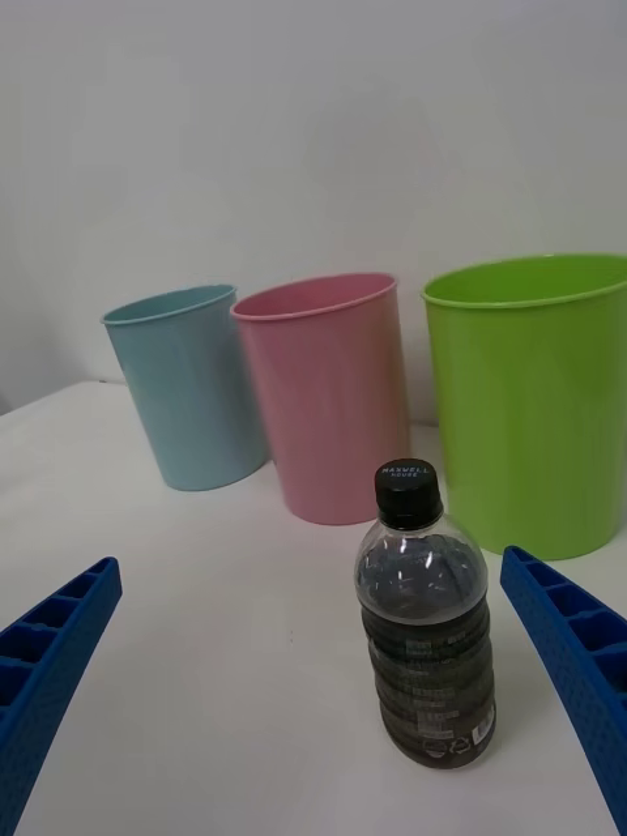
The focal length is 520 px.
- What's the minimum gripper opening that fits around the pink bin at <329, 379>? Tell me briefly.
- 0.143 meters, roughly.
